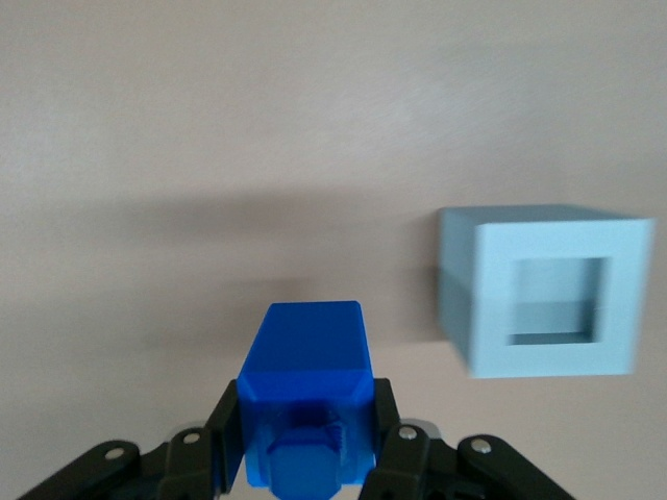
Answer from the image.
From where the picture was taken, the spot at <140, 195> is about 287mm away.
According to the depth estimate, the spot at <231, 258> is 297mm from the camera.
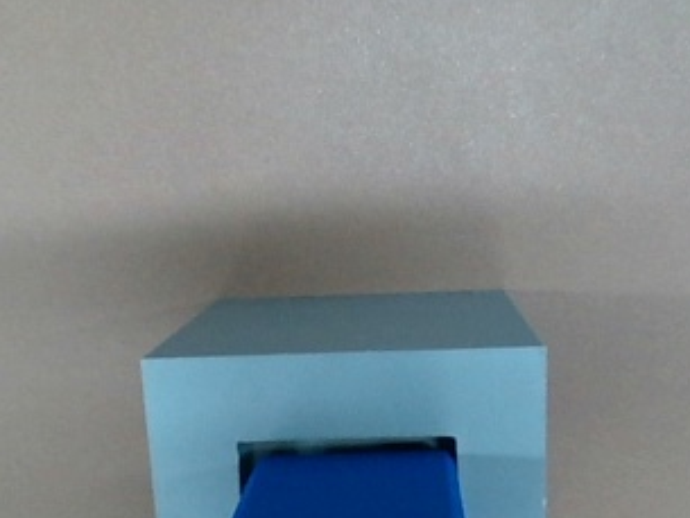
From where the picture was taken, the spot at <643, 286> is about 263mm away.
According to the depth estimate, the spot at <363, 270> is 268mm from the camera.
